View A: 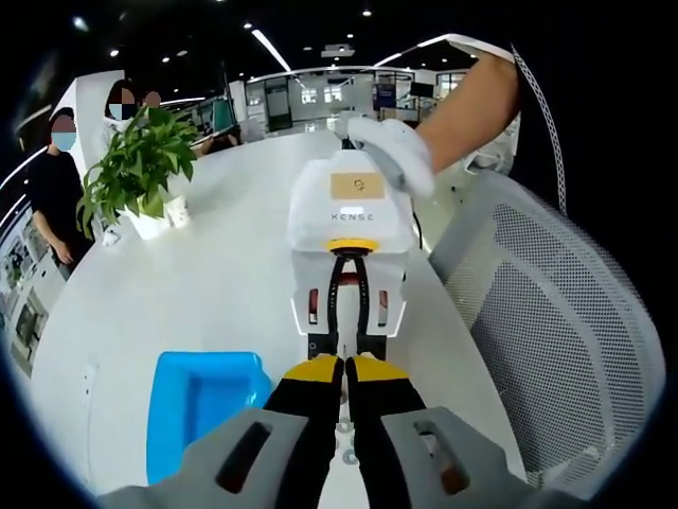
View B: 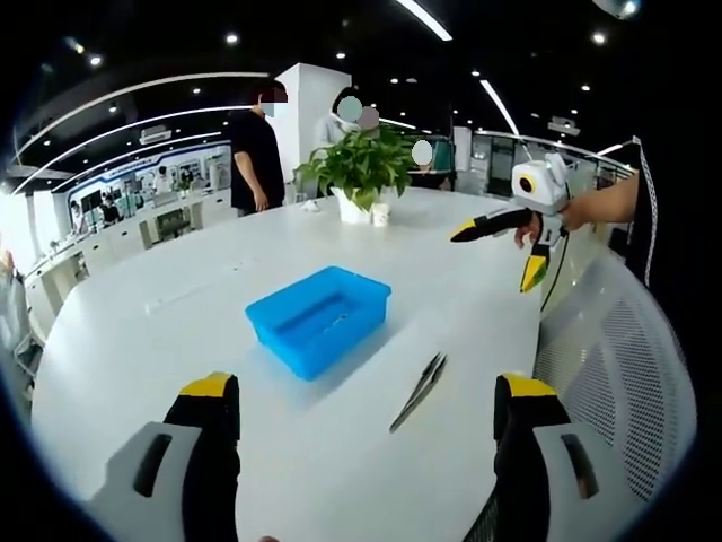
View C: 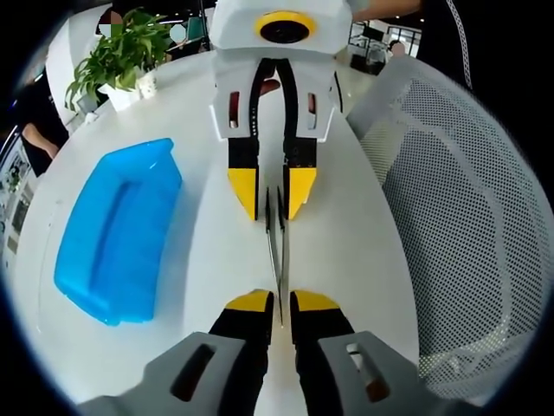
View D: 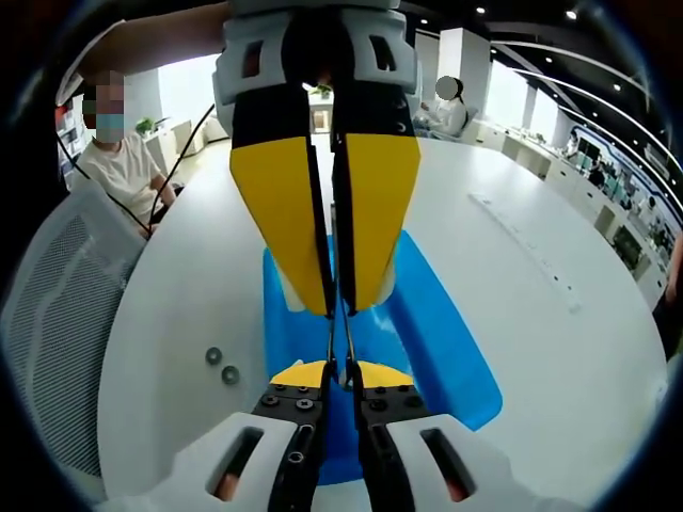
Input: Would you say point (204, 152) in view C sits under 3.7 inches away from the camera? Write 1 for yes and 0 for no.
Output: 0
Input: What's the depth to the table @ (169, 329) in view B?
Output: 12 inches
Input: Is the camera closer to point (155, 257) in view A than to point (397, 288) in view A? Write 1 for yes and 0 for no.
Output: 0
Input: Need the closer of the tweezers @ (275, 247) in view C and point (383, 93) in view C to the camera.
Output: The tweezers @ (275, 247) in view C
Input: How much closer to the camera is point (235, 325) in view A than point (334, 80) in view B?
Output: 103 inches
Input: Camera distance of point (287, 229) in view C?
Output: 6 inches
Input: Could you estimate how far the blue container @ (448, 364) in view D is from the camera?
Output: 5 inches
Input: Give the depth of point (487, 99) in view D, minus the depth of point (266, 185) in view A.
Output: 81 inches
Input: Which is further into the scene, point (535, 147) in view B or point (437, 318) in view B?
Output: Point (535, 147) in view B
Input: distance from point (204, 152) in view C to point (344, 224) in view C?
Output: 7 inches
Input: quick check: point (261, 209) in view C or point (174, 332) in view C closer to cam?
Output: Point (174, 332) in view C
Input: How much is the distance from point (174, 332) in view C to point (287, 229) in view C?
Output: 5 inches
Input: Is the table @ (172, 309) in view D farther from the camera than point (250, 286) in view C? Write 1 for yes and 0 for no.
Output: 1
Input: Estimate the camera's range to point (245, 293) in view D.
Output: 8 inches
